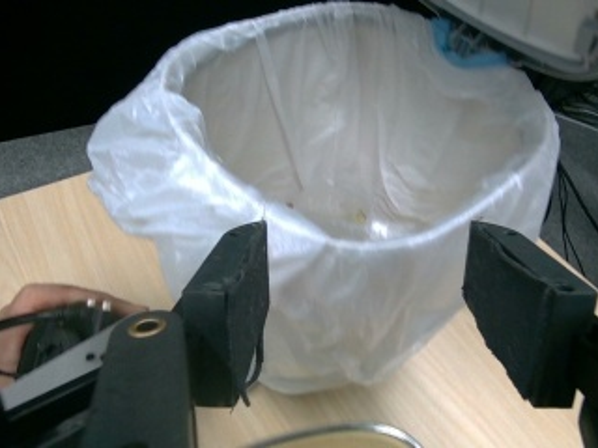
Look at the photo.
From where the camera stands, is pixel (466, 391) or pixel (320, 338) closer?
pixel (320, 338)
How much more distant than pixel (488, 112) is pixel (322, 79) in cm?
6.8 centimetres
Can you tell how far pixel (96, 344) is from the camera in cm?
23.5 centimetres
